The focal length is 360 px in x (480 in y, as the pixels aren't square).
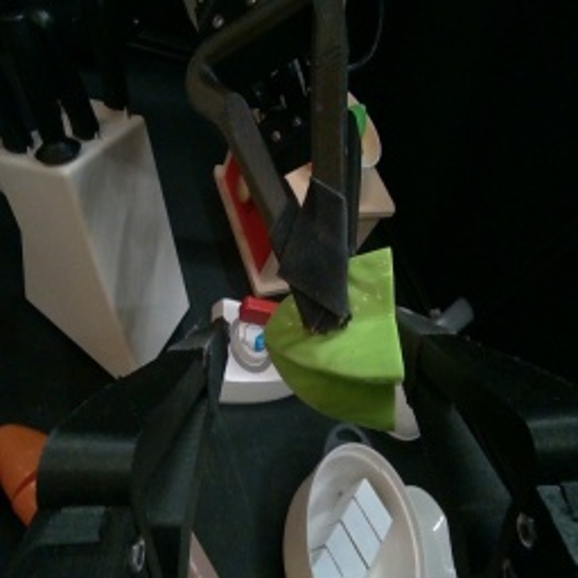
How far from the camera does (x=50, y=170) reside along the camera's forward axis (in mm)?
189

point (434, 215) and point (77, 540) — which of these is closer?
point (77, 540)

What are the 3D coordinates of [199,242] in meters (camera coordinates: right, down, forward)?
(-0.101, -0.037, 0.395)

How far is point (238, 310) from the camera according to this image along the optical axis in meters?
0.33

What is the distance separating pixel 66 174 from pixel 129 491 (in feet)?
0.54

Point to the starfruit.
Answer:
[351, 339]

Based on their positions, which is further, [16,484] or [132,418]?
[16,484]

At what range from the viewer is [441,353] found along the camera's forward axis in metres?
0.10

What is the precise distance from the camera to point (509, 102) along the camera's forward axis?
1.383 feet

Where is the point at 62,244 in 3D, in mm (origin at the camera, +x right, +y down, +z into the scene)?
(-142, -20, 219)

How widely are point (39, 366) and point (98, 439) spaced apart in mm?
240

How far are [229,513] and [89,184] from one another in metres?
0.20

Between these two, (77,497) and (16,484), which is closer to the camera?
(77,497)

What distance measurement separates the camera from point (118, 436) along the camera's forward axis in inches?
2.90

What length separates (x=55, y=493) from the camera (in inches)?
2.76

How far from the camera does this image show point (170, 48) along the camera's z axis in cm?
54.3

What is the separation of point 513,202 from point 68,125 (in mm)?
461

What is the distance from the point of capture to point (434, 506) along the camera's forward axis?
0.37m
